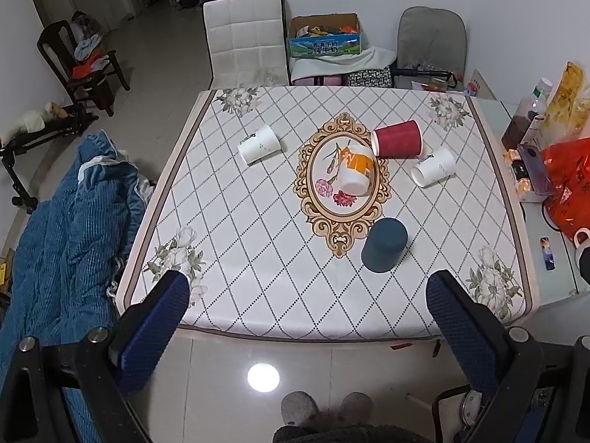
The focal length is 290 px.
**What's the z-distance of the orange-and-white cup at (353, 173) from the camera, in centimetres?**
Maybe 58.4 cm.

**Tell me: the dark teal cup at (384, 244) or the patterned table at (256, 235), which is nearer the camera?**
Looks like the dark teal cup.

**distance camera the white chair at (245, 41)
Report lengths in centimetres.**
It's 132.4 cm away.

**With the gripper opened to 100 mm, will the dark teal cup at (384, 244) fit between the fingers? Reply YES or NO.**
YES

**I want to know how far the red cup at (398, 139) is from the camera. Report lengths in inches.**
Looks like 24.9 in.

